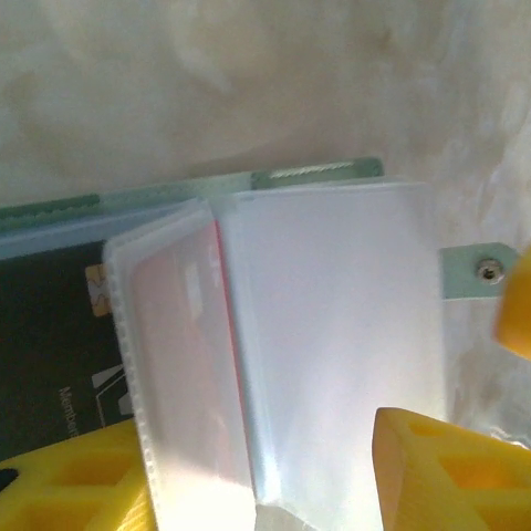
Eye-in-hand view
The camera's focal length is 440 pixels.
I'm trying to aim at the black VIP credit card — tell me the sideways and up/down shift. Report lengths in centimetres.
left: 4.9 cm, then up: 2.5 cm
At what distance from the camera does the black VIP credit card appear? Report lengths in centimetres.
8.4 cm
